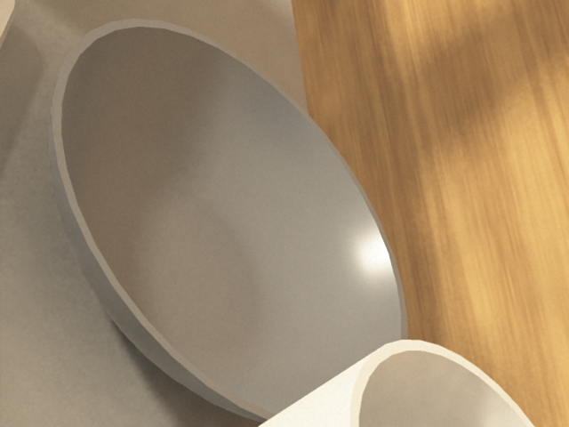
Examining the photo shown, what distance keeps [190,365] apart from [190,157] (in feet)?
0.372

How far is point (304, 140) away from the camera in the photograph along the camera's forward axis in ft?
1.780

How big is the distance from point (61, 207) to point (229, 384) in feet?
0.262

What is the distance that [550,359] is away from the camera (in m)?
0.760

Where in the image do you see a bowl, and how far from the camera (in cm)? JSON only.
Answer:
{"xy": [216, 219], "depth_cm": 52.4}

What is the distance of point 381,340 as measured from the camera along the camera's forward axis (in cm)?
51.4

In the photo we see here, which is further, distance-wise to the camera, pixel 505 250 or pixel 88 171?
pixel 505 250

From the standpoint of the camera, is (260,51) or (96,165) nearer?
(96,165)

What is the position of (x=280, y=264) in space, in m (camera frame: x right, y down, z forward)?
(-0.001, 0.017, 0.532)

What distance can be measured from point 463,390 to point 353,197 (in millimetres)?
128

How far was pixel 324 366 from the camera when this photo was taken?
1.660 feet

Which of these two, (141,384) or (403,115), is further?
(403,115)

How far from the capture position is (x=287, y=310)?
20.54 inches

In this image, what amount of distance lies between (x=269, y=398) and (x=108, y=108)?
10.3 centimetres

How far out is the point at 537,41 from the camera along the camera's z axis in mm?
849

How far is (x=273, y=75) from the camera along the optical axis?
1.991 ft

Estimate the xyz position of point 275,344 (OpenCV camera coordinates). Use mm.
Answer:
(-3, 41, 510)

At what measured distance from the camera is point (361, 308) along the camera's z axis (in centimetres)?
52.5
